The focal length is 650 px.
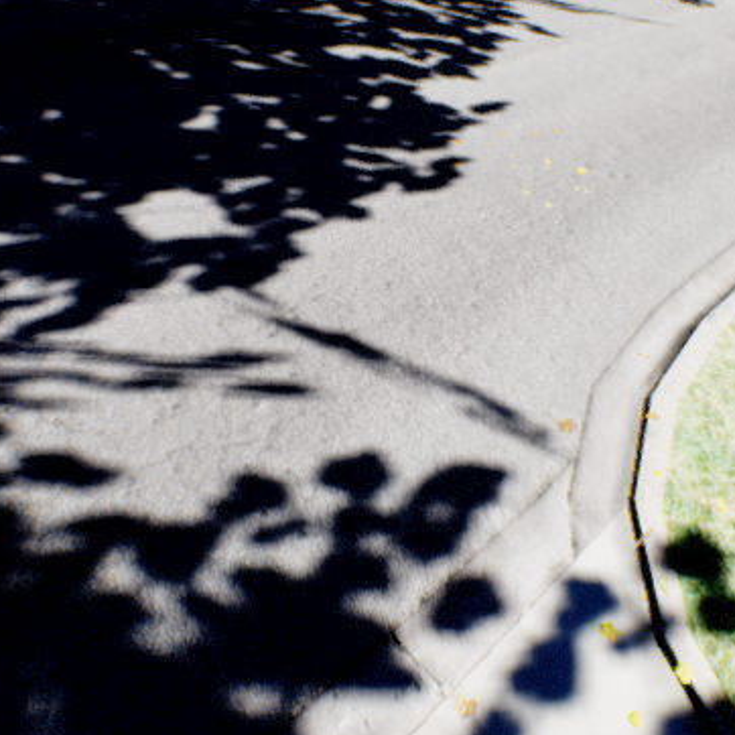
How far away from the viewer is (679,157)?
7.21 meters

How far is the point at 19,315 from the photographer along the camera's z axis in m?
4.50

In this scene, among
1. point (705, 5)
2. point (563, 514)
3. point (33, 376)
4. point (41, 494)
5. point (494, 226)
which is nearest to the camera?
point (41, 494)

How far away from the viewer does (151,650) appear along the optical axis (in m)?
3.22

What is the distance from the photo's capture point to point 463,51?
28.5 feet

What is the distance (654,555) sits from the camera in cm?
370

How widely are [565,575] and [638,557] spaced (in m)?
0.47

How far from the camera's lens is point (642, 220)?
621 centimetres

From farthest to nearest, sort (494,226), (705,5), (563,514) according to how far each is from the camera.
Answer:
(705,5) > (494,226) > (563,514)

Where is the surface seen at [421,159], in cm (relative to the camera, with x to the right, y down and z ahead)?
(56, -219, 653)

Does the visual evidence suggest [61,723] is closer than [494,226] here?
Yes

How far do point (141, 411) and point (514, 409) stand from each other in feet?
7.84

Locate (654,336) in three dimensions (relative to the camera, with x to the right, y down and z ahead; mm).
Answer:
(2280, -271, 5078)

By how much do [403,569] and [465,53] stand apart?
7.55 meters

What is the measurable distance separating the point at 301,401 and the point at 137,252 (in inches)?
76.3

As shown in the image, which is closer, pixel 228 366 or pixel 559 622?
pixel 559 622

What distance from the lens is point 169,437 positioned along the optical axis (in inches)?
157

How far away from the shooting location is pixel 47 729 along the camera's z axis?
9.79 ft

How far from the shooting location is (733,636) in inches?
136

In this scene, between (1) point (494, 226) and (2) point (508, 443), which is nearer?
(2) point (508, 443)

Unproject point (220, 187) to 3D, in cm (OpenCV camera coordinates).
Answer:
(-133, -165, 577)

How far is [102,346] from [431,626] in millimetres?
2708

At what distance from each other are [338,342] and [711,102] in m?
7.14
